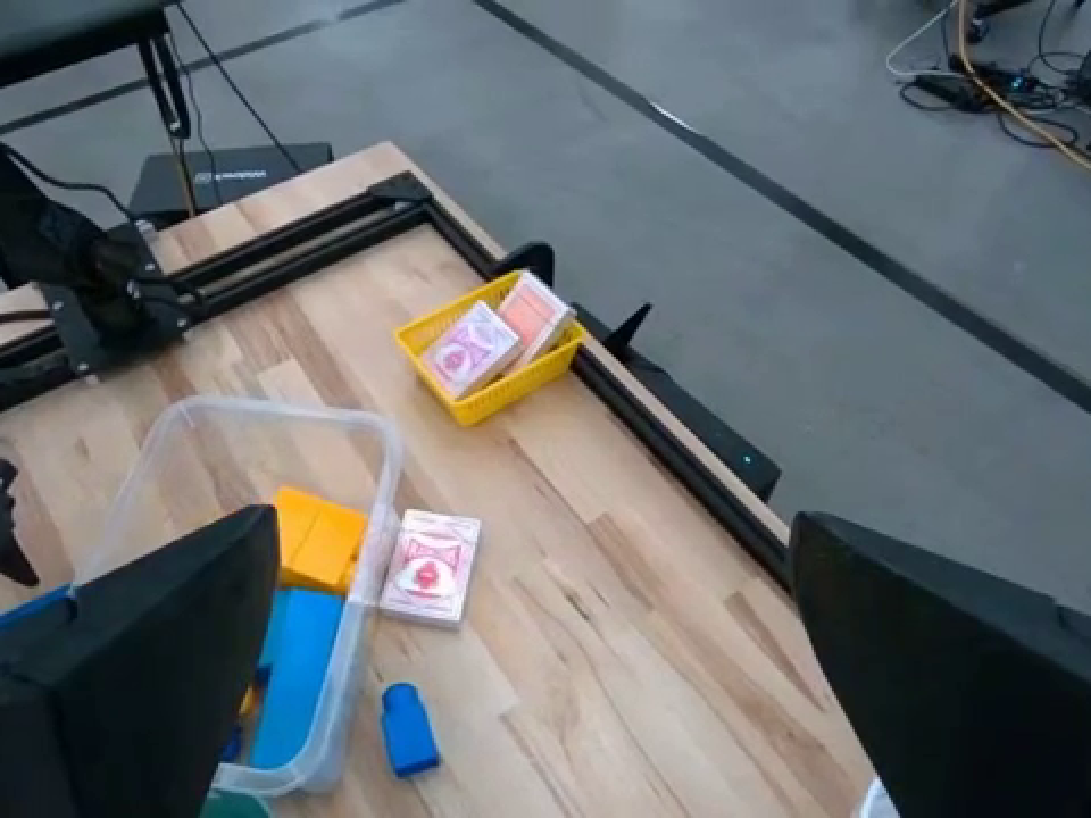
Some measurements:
With the gripper camera view in mind, would the pink-white card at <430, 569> be narrower than 2 inches? Yes or no?
=> no
Compared to the pink-white card, which way vertically is the blue brick at <405, 716> in the image, down or up?
=> down
